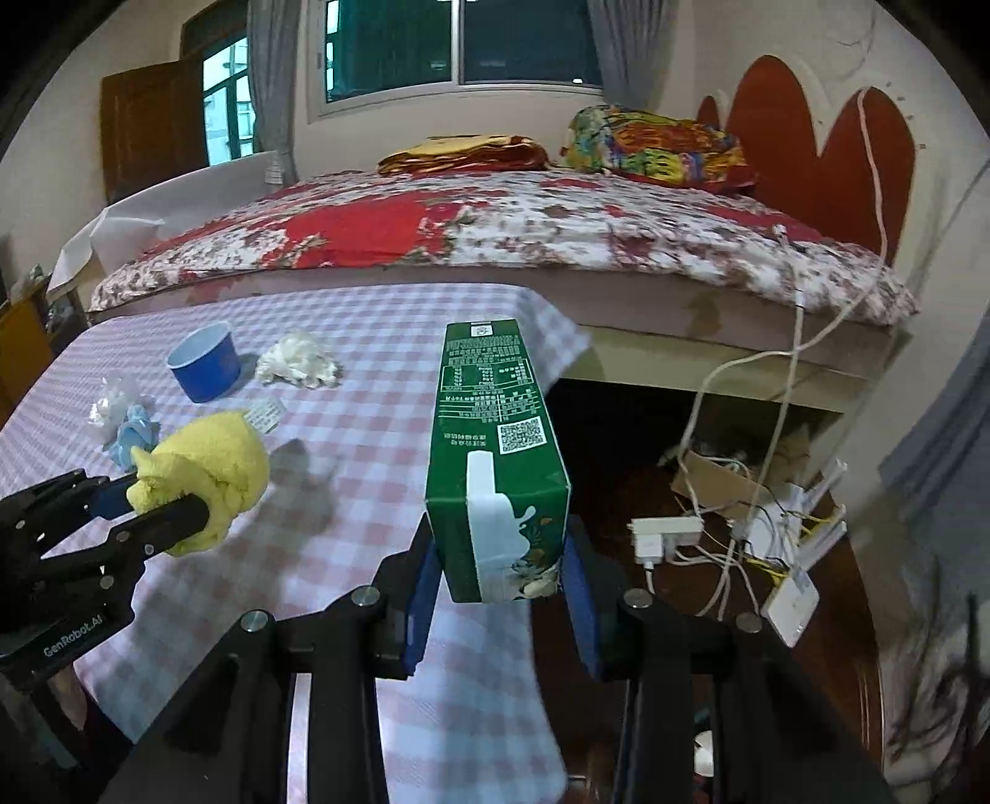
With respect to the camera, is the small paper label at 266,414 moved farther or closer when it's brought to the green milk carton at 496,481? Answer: Closer.
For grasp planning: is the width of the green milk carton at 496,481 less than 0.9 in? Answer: Nope.
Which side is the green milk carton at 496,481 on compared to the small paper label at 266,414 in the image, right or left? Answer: Right.
